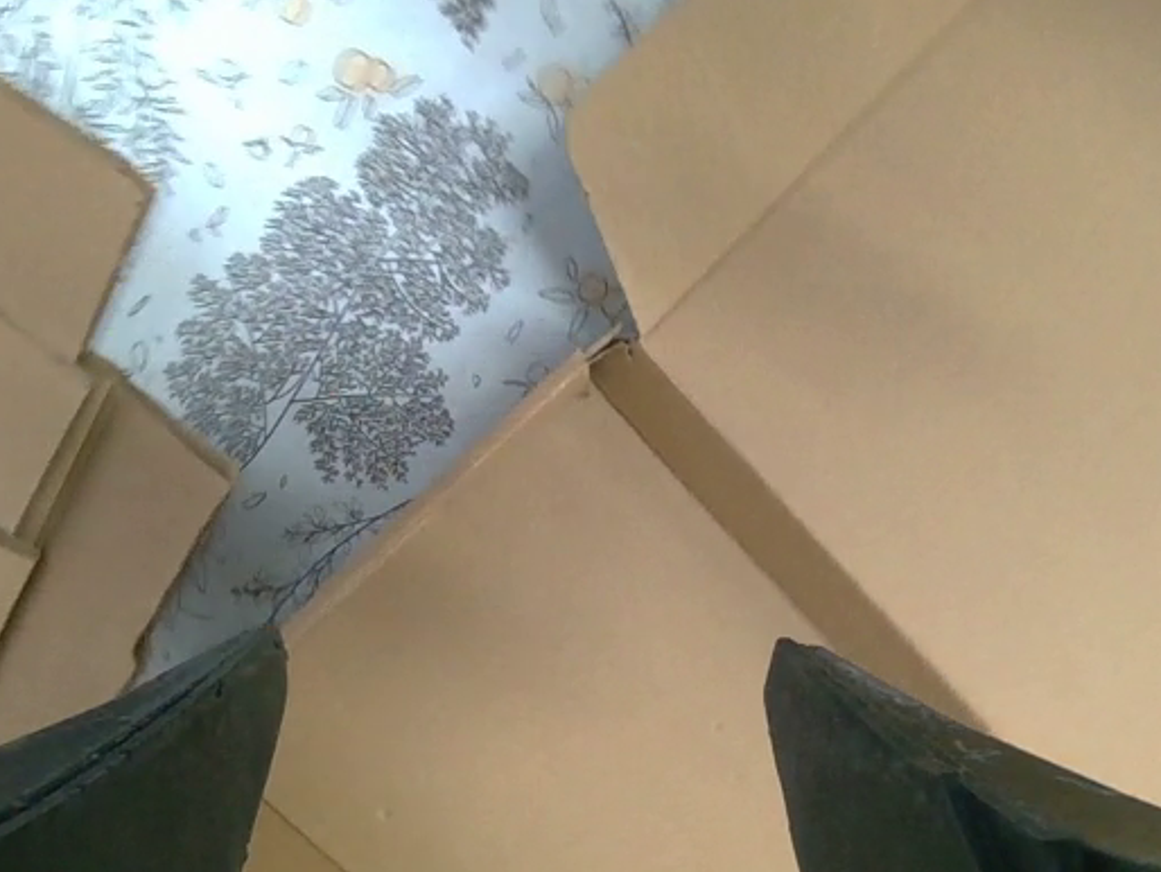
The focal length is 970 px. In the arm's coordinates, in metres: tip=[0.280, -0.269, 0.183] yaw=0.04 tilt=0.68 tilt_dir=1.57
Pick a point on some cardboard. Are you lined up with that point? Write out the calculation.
Cardboard: pixel (1051, 240)
Where the gripper would land if lowered straight down: (507, 502)
Error right in the image ≈ 0.154 m
Error up in the image ≈ 0.081 m
Image right, in the arm's axes = (cos(yaw), sin(yaw)) = (cos(0.04), sin(0.04)) = (0.999, 0.040)
Image up, in the arm's axes = (-sin(yaw), cos(yaw)) = (-0.040, 0.999)
Move = error right · image right + error up · image up = 0.154 · (0.999, 0.040) + 0.081 · (-0.040, 0.999) = (0.151, 0.087) m
New position = tip + move = (0.280, -0.269) + (0.151, 0.087) = (0.431, -0.182) m
Distance to move = √(0.151² + 0.087²) = 0.174 m
Lined up (within 0.02 m)? 0.174 ≥ 0.02, so no
